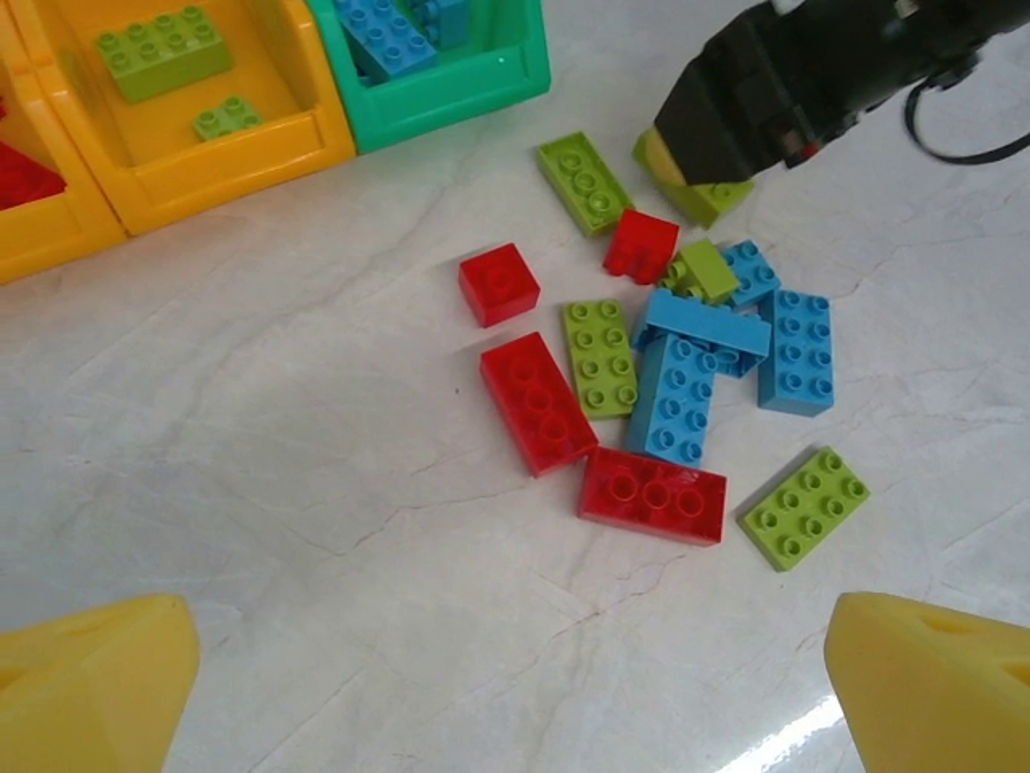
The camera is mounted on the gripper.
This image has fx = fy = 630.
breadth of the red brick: 1.3 inches.
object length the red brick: 2.6 inches.
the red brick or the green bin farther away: The green bin.
